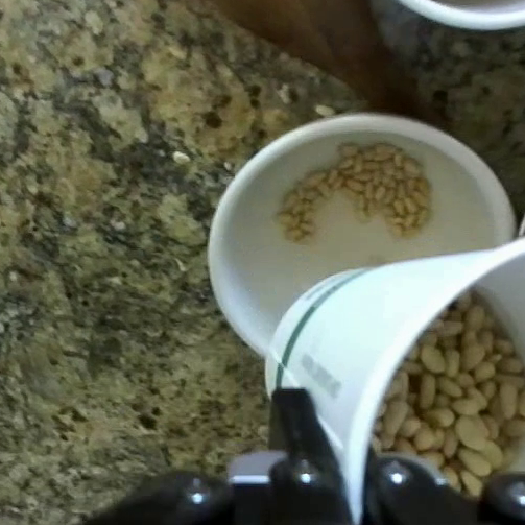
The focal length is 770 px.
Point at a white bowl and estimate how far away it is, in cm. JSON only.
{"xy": [268, 268], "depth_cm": 38.2}
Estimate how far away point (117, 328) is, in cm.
46.1
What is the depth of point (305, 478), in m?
0.13
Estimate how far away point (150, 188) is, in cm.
40.7
